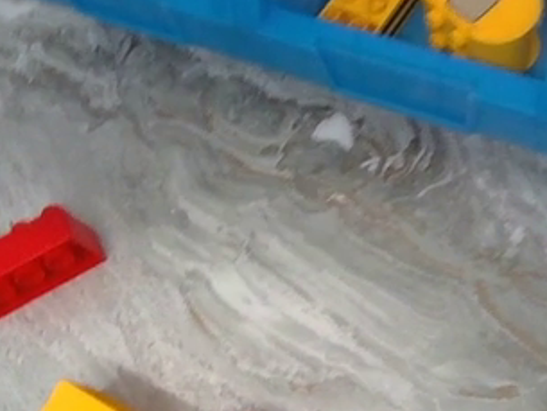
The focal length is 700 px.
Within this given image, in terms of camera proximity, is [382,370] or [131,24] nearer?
[382,370]

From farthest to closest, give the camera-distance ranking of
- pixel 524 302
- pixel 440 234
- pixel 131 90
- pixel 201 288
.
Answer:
pixel 131 90 > pixel 201 288 > pixel 440 234 > pixel 524 302

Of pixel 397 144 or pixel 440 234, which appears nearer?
pixel 440 234

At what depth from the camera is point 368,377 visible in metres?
0.294

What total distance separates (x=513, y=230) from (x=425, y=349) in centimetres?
6.7

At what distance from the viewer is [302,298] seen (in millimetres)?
319

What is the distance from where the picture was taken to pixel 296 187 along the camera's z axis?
13.54 inches

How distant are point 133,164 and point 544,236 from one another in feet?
0.686

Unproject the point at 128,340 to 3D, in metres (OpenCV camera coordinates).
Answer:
(-0.067, 0.063, 0.337)

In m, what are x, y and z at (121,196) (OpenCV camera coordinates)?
(-0.075, -0.004, 0.372)

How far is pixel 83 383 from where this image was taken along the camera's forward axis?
33.4 centimetres

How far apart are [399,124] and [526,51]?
69mm

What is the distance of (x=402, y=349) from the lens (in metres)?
0.295

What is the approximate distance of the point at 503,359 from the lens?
28.0 cm

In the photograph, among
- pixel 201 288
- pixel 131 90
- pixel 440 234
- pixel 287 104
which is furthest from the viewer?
pixel 131 90

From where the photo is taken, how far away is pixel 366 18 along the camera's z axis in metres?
0.345

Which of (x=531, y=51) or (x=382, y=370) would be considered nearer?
(x=382, y=370)

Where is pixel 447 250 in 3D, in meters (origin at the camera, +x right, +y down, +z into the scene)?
(0.078, 0.020, 0.308)

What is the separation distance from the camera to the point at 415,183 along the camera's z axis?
1.070 ft

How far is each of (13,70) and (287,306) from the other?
0.223 metres

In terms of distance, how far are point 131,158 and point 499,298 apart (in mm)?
201

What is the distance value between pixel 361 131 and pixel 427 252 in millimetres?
72

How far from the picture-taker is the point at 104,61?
1.355 feet
